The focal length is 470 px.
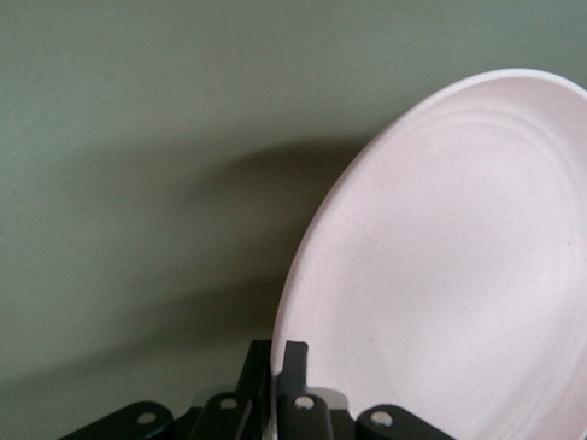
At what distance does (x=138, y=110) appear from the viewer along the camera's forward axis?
0.20 meters

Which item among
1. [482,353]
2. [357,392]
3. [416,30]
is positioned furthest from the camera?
[416,30]

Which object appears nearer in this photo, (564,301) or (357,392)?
(357,392)

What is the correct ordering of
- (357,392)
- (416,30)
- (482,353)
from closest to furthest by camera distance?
1. (357,392)
2. (482,353)
3. (416,30)

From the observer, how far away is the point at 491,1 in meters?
0.23

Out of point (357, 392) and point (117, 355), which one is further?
point (117, 355)

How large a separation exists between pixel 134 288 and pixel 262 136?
0.286 feet

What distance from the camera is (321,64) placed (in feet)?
0.70

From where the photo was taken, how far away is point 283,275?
0.22 meters

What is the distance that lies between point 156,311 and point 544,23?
0.25 m

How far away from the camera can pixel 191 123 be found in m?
0.20

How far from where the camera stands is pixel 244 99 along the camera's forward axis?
206mm

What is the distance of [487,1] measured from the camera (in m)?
0.23

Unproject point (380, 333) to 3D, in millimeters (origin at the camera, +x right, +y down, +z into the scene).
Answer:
(33, 44, 180)

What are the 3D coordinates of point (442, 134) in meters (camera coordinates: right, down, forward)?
(0.053, -0.031, 0.165)

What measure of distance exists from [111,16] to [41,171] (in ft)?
0.23

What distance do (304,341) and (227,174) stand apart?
85mm

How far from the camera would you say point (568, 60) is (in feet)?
0.82

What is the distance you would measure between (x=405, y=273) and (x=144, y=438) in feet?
0.36

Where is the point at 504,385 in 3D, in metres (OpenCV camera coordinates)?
(0.096, 0.075, 0.210)

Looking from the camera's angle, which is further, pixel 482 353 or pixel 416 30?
pixel 416 30

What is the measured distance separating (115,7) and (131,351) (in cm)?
14.5

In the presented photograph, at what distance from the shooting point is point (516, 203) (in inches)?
7.38
